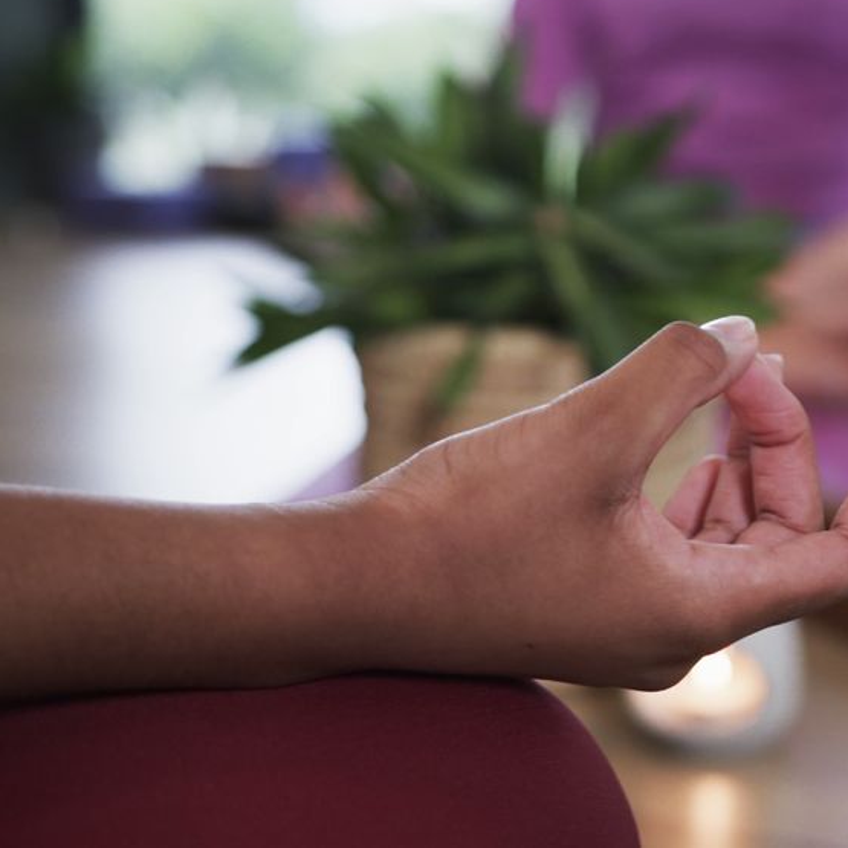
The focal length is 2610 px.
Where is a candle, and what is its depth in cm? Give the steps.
Position in the image: (729, 697)
Endpoints: (647, 731), (799, 665)
Size in the image = sqrt((799 - 647)^2 + (731 - 665)^2) = 166 px
Actual size: about 10.0 cm
Distance from the camera = focal length * actual size / size in the image = 2610 * 10.0 / 166 = 157.2 cm
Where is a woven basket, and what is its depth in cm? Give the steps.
Position in the image: (489, 394)
Endpoints: (361, 375), (717, 428)
Size in the image = sqrt((717 - 361)^2 + (428 - 375)^2) = 360 px
Actual size: about 22.8 cm
Distance from the camera = focal length * actual size / size in the image = 2610 * 22.8 / 360 = 165.3 cm
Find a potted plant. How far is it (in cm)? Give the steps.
Position in the image: (508, 262)
Endpoints: (251, 306), (786, 226)
Size in the image = sqrt((786 - 251)^2 + (306 - 226)^2) = 541 px
Actual size: about 34.5 cm
Distance from the camera = focal length * actual size / size in the image = 2610 * 34.5 / 541 = 166.4 cm
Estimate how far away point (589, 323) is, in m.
1.628
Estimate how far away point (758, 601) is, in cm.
118.1
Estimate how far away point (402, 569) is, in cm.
115.4
